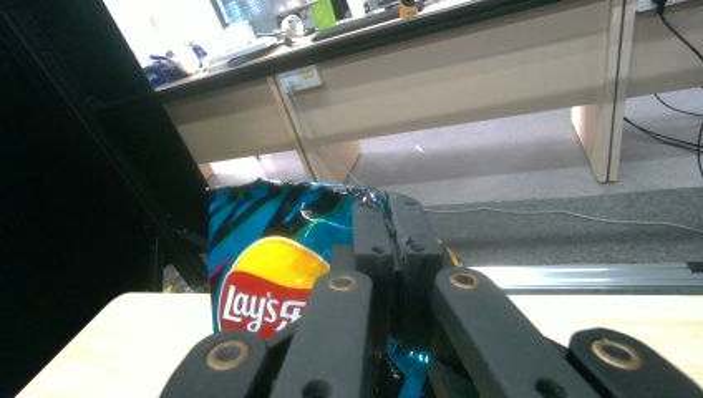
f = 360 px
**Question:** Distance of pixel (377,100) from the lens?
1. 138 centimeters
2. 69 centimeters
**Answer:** 1

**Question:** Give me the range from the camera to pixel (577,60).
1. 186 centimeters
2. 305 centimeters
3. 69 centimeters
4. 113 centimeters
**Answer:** 4

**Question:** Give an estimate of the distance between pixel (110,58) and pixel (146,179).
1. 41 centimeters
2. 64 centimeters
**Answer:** 1

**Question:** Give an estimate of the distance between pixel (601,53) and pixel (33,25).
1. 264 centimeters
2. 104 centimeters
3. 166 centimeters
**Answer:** 3

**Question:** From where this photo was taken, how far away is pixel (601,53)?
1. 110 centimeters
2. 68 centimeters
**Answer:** 1

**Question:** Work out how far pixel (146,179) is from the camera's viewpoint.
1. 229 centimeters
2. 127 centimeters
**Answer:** 2

